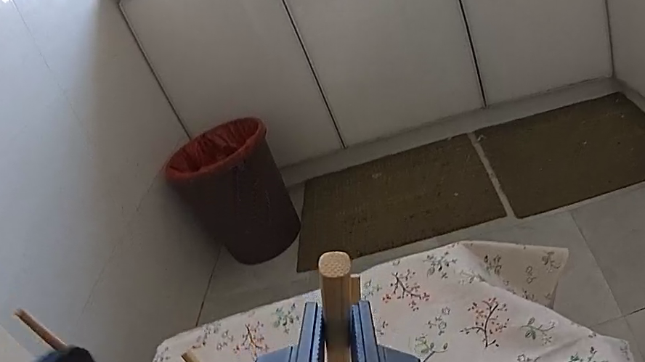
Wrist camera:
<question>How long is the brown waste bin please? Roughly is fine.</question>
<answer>0.37 m</answer>
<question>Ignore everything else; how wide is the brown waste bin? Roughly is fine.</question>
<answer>0.23 m</answer>
